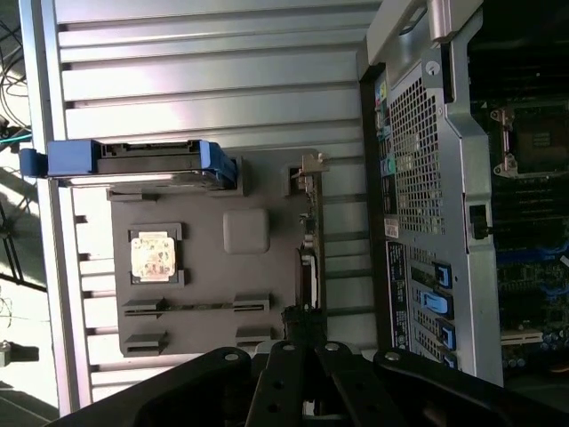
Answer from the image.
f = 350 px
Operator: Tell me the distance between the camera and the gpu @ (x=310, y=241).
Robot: 29.8cm
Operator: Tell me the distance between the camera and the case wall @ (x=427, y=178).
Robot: 24.9cm
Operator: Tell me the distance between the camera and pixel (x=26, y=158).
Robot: 20.1cm
